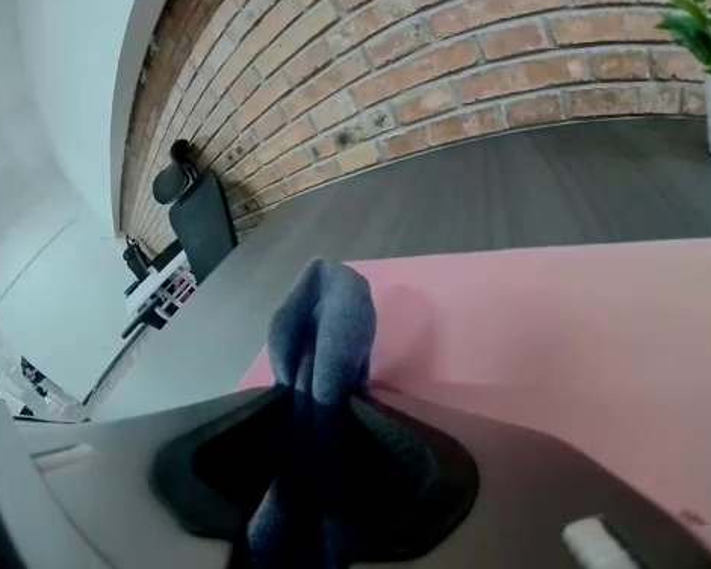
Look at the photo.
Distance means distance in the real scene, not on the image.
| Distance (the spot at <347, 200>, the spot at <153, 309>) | 103.1 cm |
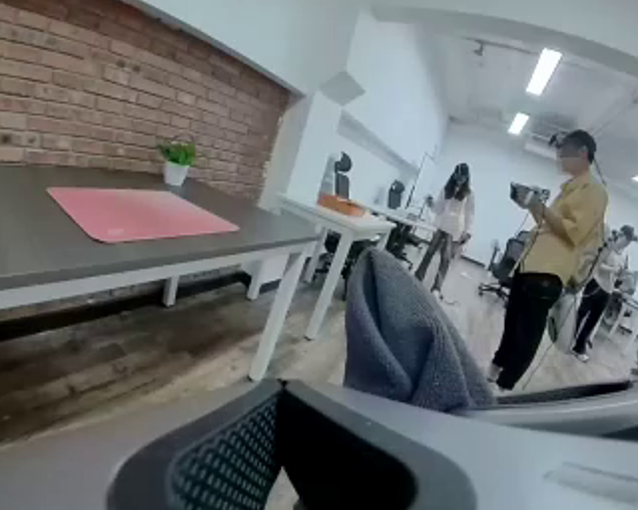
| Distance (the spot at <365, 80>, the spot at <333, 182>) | 87.9 cm |
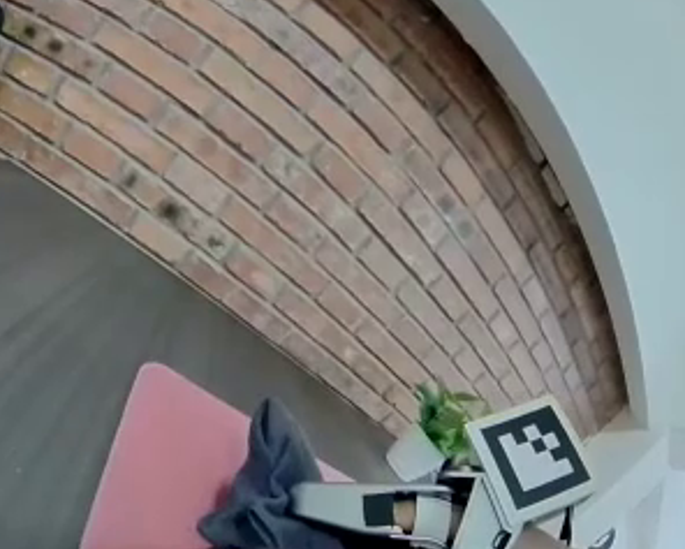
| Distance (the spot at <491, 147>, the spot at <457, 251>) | 22.2 cm |
